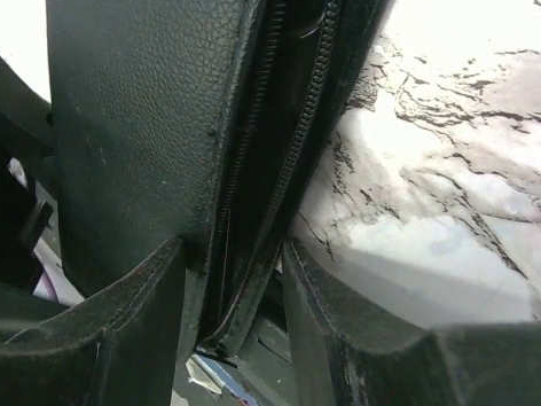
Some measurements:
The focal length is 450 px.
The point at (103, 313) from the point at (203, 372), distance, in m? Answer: It's about 0.171 m.
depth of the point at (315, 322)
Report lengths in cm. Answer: 7.8 cm, roughly.
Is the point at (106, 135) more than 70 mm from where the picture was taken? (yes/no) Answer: yes
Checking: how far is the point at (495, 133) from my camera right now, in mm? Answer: 91 mm.
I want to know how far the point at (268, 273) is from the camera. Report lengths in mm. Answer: I'd say 157 mm.
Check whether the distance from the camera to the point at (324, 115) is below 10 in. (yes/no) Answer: yes
